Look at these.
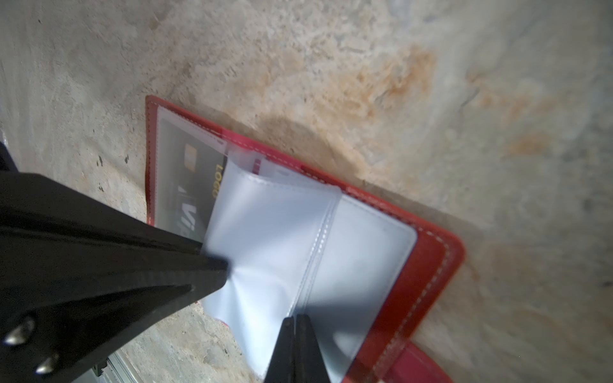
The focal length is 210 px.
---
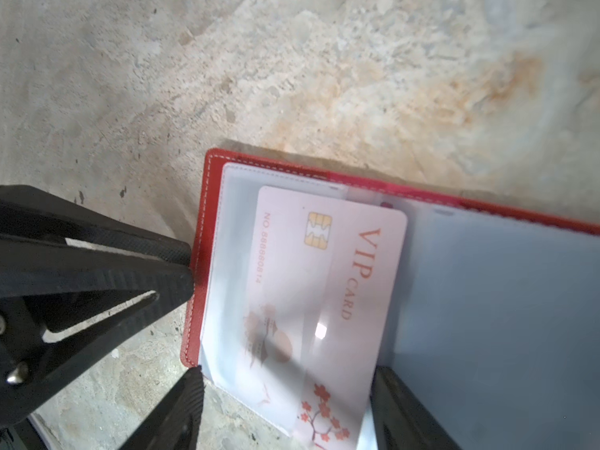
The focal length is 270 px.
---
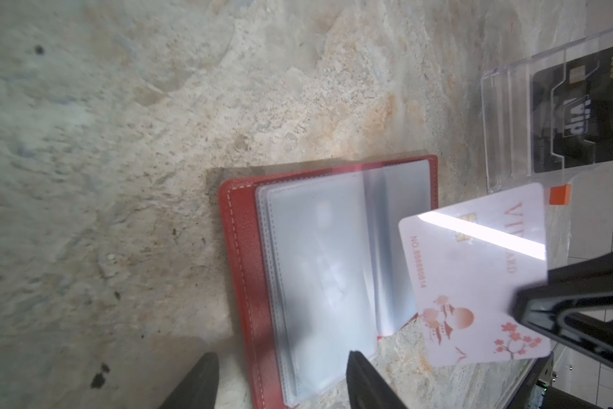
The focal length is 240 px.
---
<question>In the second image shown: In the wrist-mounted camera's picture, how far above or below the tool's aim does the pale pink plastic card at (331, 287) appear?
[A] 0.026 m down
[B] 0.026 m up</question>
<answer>B</answer>
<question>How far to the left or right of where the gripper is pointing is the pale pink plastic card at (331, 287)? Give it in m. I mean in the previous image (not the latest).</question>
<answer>0.017 m right</answer>
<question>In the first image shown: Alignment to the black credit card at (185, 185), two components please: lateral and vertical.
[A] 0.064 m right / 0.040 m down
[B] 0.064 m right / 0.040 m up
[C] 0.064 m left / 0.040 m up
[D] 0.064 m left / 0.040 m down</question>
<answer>C</answer>
